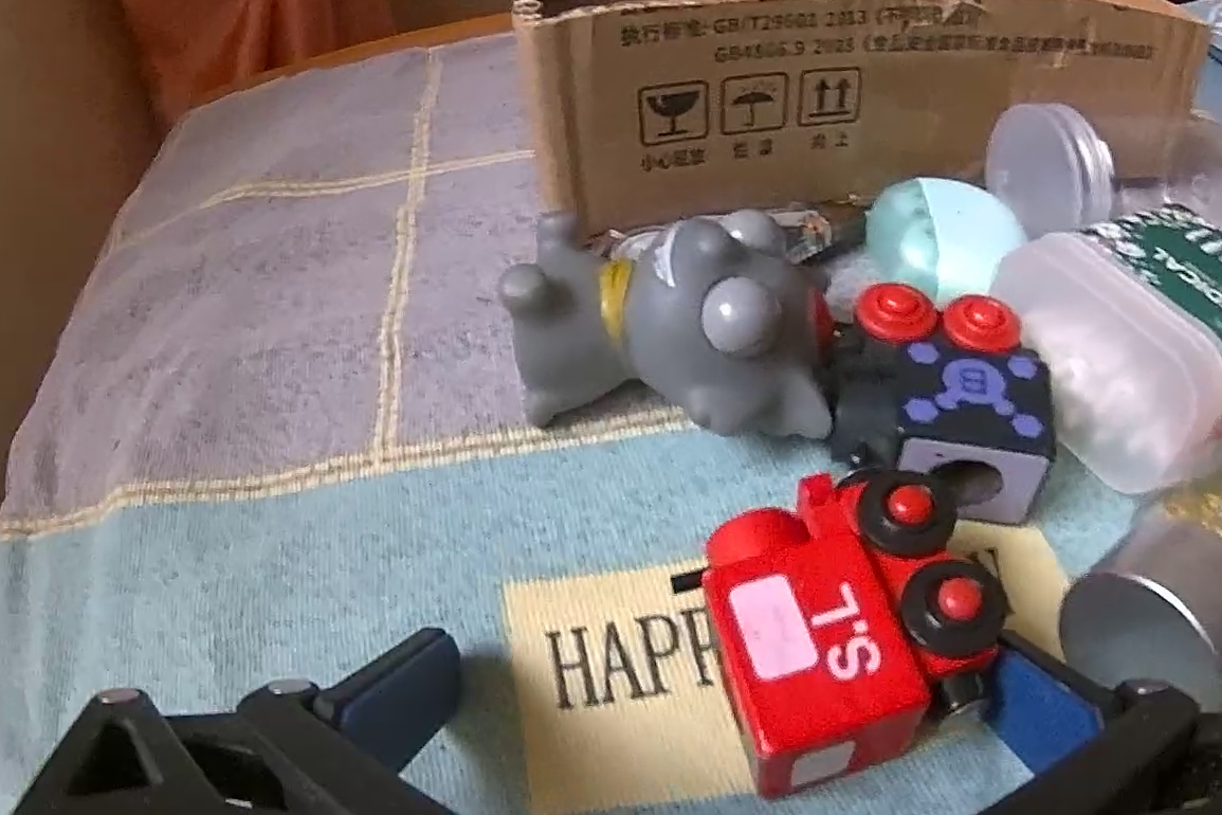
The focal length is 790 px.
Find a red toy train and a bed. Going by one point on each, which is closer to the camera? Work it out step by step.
Red toy train: at (840, 634), depth ≈ 12.6 cm
Bed: at (232, 544), depth ≈ 16.5 cm
Compare the depths: 12.6 < 16.5
Closer to the camera: red toy train
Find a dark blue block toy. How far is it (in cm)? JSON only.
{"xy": [951, 401], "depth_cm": 16.1}
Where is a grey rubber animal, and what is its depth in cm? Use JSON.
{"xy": [666, 332], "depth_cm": 16.3}
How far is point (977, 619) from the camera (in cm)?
12.1
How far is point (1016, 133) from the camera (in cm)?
22.7
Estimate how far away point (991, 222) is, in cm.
21.8
